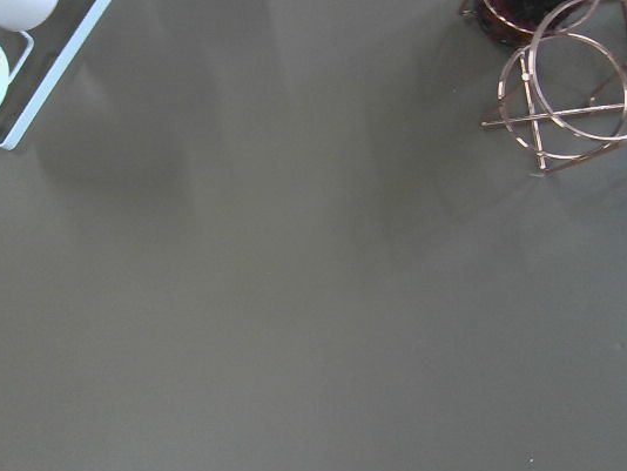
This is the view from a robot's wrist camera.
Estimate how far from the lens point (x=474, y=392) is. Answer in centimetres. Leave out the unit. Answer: 41.5
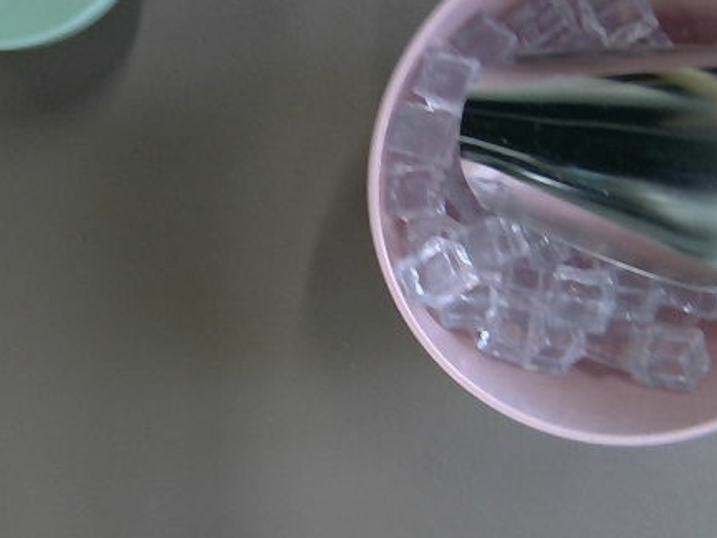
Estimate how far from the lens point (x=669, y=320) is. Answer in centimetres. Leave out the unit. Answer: 33.5
